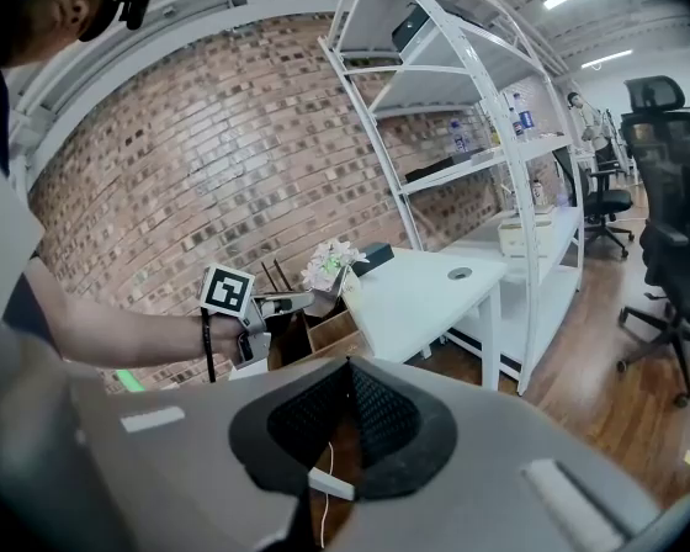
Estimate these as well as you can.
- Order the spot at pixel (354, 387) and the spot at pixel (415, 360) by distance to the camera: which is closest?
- The spot at pixel (354, 387).
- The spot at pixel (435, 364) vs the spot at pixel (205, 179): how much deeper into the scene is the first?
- Estimated 34.4 cm.
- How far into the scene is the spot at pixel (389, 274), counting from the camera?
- I'd say 64.7 cm.
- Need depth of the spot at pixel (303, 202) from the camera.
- Estimated at 77.3 cm.
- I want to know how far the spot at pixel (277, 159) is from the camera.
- 70.2 cm or so.
